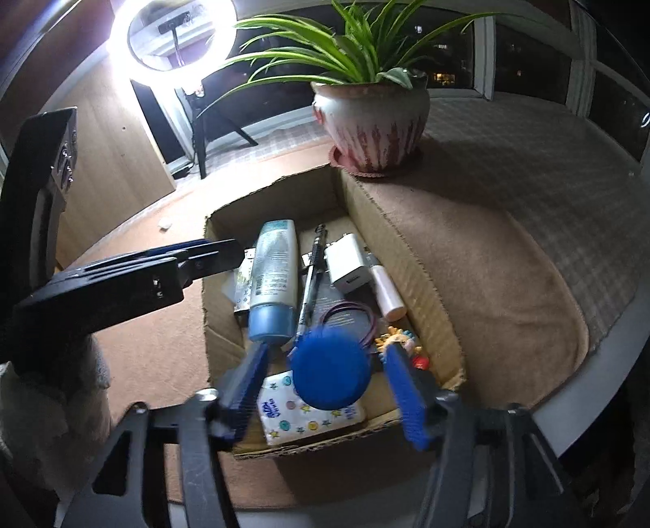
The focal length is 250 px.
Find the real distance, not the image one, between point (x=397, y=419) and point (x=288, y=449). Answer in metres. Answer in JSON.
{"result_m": 0.069}
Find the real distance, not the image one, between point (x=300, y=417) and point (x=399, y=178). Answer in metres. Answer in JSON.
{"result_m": 0.324}
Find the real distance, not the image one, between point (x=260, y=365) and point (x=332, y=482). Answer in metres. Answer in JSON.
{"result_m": 0.145}
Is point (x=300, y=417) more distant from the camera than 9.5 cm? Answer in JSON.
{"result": true}
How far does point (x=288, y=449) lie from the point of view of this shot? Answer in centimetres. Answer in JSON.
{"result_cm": 12.8}
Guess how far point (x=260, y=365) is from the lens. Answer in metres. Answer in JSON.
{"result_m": 0.097}
